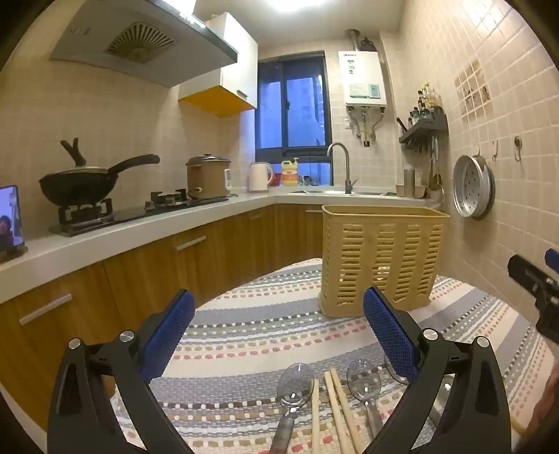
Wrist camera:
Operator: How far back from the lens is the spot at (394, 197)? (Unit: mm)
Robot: 1088
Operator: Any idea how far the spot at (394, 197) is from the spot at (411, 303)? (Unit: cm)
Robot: 98.2
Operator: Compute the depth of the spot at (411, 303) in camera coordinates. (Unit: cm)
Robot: 26.9
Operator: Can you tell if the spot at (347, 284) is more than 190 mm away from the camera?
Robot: yes
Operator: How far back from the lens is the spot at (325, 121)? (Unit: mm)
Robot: 1661
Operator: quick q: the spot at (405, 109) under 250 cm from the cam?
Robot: yes
